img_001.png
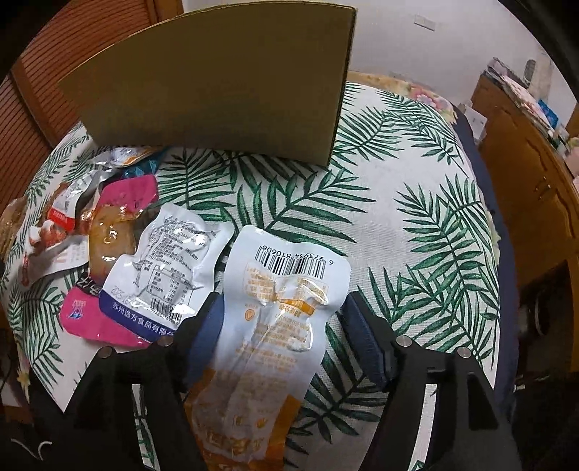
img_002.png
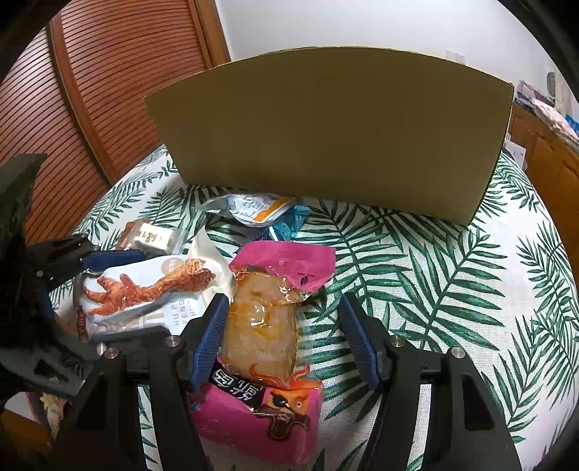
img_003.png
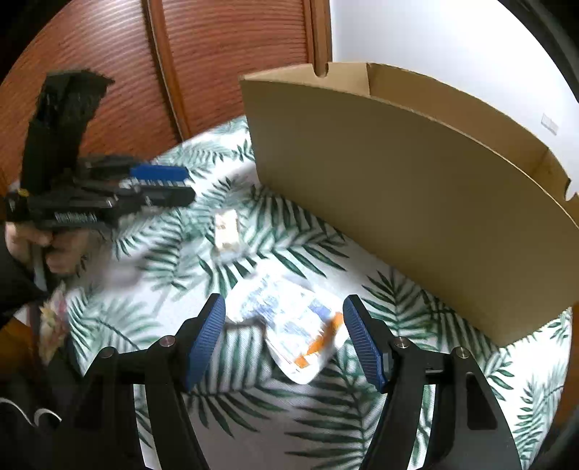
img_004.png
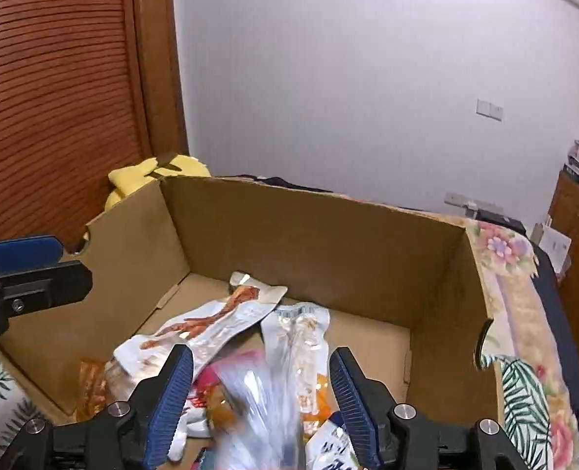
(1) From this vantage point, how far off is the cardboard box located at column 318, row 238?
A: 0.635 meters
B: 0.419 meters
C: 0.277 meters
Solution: C
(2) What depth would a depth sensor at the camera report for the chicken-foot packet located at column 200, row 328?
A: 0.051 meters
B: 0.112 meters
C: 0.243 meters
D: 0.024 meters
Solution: C
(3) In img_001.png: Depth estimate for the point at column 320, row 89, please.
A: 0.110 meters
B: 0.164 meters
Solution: A
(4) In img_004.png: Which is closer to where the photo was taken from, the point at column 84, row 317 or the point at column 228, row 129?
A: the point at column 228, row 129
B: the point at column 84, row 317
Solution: B
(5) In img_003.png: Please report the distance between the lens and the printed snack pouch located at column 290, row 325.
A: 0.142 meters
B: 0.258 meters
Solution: A
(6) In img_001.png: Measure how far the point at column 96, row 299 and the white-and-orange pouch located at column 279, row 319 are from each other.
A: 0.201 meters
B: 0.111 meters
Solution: B
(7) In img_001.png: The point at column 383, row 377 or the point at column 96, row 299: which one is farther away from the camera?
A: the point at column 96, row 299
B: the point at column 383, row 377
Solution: A
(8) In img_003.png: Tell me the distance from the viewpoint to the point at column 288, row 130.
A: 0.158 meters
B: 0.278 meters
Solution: A
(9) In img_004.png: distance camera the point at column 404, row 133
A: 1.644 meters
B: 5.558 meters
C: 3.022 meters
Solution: A
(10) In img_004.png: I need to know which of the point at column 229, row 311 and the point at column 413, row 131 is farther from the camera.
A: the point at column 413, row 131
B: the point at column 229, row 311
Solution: A
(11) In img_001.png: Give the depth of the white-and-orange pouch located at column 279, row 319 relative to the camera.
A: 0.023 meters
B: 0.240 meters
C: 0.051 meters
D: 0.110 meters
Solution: D
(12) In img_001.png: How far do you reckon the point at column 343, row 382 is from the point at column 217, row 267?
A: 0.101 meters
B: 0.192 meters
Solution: A
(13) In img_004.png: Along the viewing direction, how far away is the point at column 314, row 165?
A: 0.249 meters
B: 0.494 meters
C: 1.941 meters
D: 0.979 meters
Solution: C
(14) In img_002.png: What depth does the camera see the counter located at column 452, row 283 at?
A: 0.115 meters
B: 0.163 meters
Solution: A
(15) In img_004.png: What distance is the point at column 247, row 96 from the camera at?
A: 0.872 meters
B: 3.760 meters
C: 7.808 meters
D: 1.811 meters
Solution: D
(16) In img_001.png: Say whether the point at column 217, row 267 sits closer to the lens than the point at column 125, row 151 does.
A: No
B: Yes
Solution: B
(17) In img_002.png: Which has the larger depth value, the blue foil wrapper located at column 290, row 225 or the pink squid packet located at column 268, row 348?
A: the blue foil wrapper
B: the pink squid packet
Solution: A
